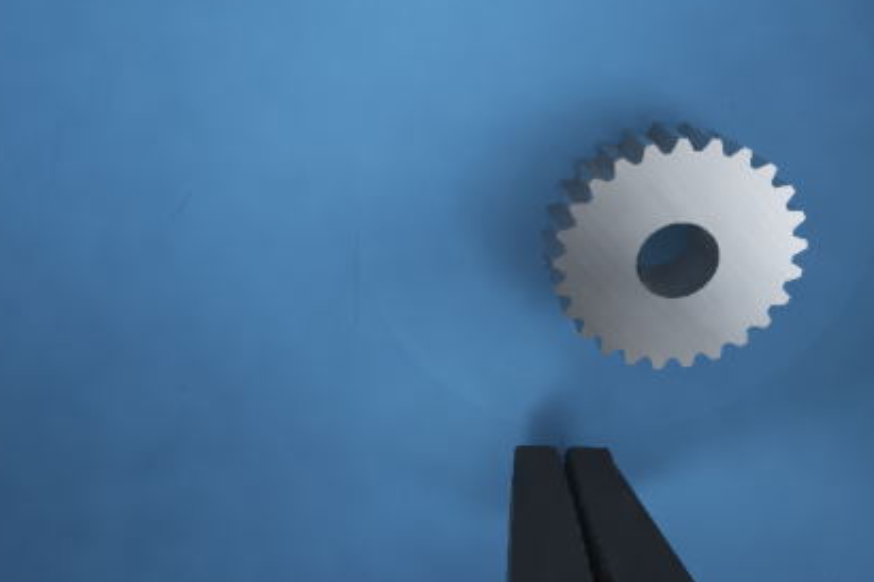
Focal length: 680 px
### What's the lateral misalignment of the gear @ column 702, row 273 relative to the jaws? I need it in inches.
right: 0.6

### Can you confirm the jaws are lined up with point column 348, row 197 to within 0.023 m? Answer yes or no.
No.

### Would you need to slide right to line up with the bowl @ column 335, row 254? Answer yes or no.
No.

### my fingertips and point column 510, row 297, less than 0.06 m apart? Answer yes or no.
Yes.

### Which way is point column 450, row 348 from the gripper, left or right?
left

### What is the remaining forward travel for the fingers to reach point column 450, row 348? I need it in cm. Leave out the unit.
0.6

